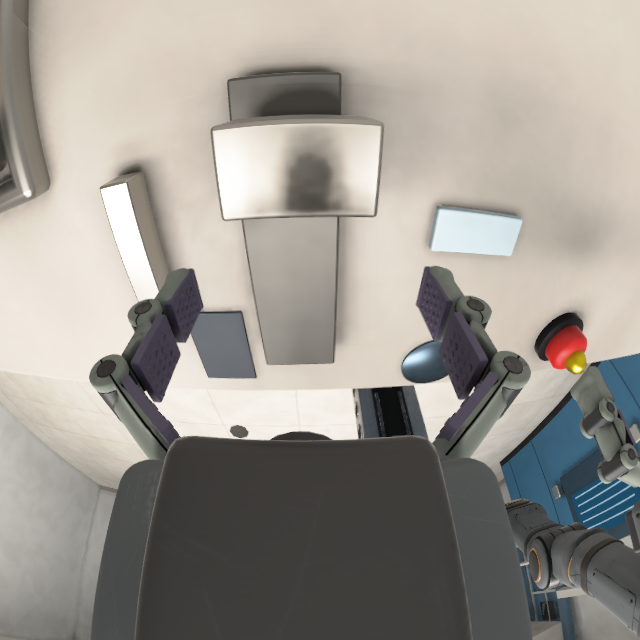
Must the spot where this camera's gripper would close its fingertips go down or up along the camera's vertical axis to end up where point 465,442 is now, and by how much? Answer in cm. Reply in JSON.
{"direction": "down", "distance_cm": 5.0}

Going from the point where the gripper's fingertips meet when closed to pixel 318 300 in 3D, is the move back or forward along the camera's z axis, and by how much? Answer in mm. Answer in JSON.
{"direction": "forward", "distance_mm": 76}

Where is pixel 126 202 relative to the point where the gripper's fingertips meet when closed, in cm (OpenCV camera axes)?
(-11.7, -5.8, 1.5)

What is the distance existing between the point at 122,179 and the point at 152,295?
0.293 feet

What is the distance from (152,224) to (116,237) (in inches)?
1.11

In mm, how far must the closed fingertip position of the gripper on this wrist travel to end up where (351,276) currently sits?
96

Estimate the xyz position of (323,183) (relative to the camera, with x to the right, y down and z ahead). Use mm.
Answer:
(1, -52, 106)

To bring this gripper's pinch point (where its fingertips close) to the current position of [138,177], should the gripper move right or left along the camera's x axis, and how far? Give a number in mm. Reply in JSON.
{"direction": "left", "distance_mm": 114}

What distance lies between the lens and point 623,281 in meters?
0.233

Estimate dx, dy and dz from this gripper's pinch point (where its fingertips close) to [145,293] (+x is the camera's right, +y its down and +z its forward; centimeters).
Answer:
(-12.6, -0.3, 6.2)

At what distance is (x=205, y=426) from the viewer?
2202 mm

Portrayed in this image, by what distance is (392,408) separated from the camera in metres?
0.907

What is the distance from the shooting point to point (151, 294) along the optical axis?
0.202 metres

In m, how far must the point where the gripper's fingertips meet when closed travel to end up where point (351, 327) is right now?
0.131

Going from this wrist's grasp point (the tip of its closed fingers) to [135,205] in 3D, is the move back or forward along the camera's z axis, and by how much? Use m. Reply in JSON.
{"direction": "forward", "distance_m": 0.020}

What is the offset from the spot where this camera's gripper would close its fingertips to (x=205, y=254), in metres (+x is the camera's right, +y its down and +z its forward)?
(-0.080, -0.032, 0.071)

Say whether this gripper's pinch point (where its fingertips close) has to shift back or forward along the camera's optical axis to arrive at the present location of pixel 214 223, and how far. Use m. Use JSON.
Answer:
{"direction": "forward", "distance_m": 0.055}

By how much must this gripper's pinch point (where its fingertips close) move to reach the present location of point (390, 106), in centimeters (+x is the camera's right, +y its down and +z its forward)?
(4.7, -11.2, 0.7)

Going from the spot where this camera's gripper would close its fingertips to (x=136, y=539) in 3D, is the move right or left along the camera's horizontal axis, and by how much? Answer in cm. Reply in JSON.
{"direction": "left", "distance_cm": 2.6}

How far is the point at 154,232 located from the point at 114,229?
31 mm
